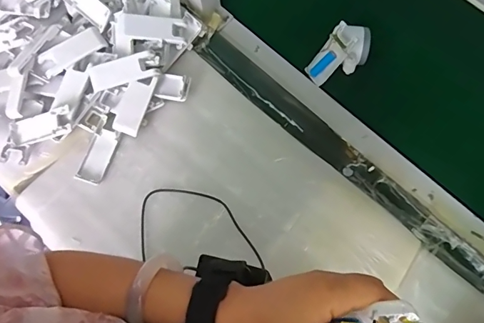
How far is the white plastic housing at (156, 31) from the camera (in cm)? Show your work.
Opposite edges: (116, 29), (184, 38)
Actual span ≈ 10.6 cm
Span in the image = √((184 - 116)² + (38 - 29)²) = 69 px
Focal length ≈ 400 px
Distance = focal length × actual span / span in the image = 400 × 10.6 / 69 = 61.4 cm
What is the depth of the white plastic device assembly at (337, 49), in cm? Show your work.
Opposite edges: (362, 26), (318, 86)
Actual span ≈ 11.8 cm
Span in the image = √((362 - 318)² + (86 - 26)²) = 74 px
Distance = focal length × actual span / span in the image = 400 × 11.8 / 74 = 63.8 cm
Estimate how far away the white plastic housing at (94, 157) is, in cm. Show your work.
Opposite edges: (112, 131), (86, 181)
Actual span ≈ 8.5 cm
Span in the image = √((112 - 86)² + (181 - 131)²) = 56 px
Distance = focal length × actual span / span in the image = 400 × 8.5 / 56 = 60.7 cm
